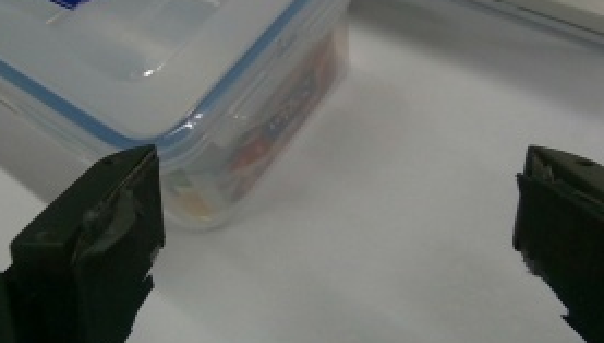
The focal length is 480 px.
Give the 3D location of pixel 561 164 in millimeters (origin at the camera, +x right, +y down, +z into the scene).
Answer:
(48, -1, 87)

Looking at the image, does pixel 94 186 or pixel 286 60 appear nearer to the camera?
pixel 94 186

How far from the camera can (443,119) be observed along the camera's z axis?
0.21 meters

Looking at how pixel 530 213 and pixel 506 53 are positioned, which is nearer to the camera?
pixel 530 213

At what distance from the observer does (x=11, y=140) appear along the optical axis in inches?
9.34

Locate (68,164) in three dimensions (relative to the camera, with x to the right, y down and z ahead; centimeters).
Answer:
(-11.1, -0.3, 22.5)

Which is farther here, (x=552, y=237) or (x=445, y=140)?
(x=445, y=140)

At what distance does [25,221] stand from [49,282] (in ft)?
0.56

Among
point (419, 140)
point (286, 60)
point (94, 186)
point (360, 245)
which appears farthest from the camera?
point (419, 140)

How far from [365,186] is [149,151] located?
12.0 cm

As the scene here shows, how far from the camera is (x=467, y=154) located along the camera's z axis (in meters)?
0.20

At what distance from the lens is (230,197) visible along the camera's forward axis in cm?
19.3

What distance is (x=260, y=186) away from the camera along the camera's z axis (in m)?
0.20

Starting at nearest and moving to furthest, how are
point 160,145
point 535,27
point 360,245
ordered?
point 160,145, point 360,245, point 535,27

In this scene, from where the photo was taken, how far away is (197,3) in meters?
0.17

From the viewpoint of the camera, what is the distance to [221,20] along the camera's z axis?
0.531 feet

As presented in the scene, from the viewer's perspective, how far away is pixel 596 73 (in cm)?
21.2

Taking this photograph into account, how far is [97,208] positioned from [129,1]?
0.411 ft

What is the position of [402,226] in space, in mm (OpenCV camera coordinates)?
(39, 21, 188)

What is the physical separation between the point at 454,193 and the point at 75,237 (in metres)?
0.16

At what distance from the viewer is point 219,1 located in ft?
0.55
